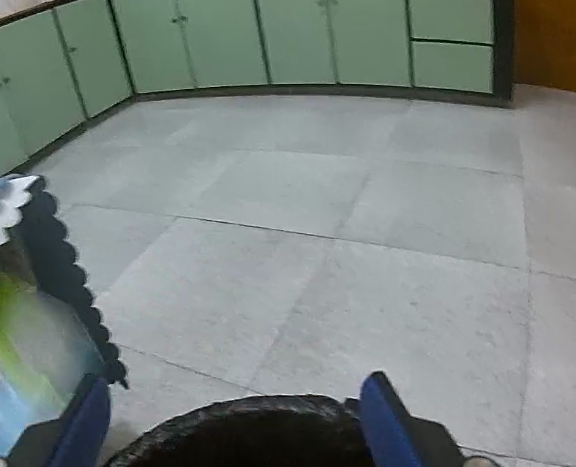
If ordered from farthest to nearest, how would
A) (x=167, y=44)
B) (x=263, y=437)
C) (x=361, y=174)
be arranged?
1. (x=167, y=44)
2. (x=361, y=174)
3. (x=263, y=437)

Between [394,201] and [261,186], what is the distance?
410 mm

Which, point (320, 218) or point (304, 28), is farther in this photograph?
point (304, 28)

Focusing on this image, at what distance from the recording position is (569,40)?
6.038 ft

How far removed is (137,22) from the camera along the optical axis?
2.225 metres

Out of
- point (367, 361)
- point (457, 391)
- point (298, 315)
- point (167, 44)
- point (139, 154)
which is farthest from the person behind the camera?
point (167, 44)

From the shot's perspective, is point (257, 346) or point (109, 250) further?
point (109, 250)

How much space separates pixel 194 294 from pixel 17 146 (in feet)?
4.819

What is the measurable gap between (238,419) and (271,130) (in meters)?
1.511

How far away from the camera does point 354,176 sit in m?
1.363

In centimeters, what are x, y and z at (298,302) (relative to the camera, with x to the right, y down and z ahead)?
(2.2, 14.5, 93.4)

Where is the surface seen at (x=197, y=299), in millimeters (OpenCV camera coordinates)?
(-200, 147, 982)

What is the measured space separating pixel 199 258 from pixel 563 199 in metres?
1.047

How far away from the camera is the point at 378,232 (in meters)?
1.109

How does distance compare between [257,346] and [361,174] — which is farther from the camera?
[361,174]

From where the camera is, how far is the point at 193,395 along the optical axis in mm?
759

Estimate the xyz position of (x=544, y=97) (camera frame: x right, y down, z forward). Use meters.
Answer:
(1.272, -0.682, 1.876)

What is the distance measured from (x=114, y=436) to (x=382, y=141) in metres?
1.281

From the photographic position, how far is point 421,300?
894 millimetres

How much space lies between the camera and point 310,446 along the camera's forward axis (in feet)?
1.253

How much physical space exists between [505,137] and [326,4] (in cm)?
95.9

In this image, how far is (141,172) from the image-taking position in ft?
5.333

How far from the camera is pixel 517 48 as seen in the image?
6.549 feet
